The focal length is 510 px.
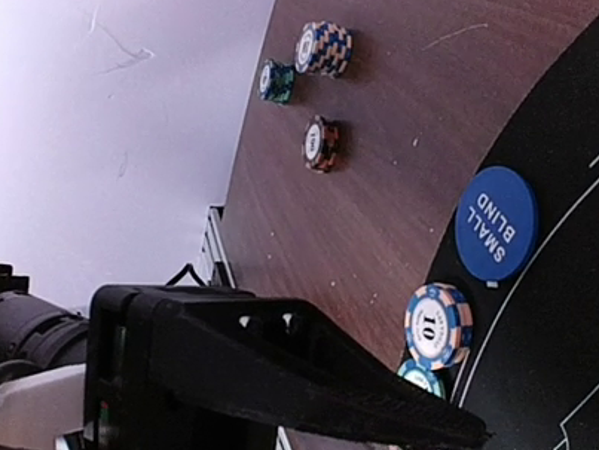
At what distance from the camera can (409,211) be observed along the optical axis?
270 mm

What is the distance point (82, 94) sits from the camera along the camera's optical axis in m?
0.610

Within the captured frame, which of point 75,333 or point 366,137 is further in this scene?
point 366,137

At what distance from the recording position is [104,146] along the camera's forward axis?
25.87 inches

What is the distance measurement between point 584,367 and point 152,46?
60.6 cm

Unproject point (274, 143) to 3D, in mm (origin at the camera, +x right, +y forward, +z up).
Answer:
(-26, 496, 81)

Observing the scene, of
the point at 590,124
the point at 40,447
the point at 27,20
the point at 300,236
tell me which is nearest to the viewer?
the point at 40,447

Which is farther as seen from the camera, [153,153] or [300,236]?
[153,153]

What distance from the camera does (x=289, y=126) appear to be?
1.510 ft

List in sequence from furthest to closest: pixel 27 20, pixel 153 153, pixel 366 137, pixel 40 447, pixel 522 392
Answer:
pixel 153 153
pixel 27 20
pixel 366 137
pixel 522 392
pixel 40 447

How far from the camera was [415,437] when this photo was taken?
10.3 cm

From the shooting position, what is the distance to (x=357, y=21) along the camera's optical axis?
349 mm

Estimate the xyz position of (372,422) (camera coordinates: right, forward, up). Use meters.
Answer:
(0.015, 0.104, -0.043)

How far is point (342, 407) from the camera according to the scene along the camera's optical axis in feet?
0.344

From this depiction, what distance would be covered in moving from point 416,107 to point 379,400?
197 mm

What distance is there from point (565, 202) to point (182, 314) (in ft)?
0.458

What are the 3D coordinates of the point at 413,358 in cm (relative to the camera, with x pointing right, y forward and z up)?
(5.6, 24.1, -6.7)

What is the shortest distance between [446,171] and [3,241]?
2.262 ft

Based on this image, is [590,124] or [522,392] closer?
[590,124]

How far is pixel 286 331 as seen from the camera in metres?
0.142

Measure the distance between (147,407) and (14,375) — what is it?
0.125 feet

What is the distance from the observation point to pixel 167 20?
592 millimetres
